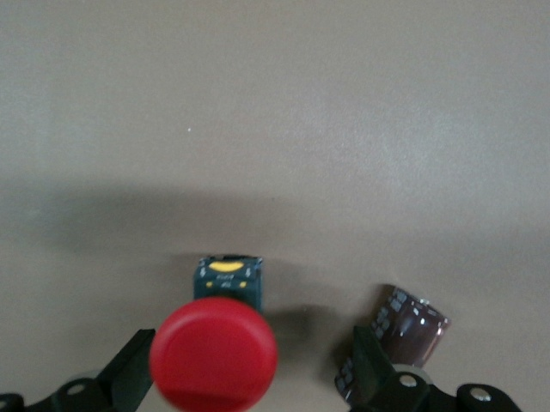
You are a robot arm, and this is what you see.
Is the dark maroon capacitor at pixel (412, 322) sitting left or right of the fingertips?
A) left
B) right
B) right
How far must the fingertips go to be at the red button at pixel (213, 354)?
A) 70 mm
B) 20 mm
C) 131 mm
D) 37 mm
A) 70 mm
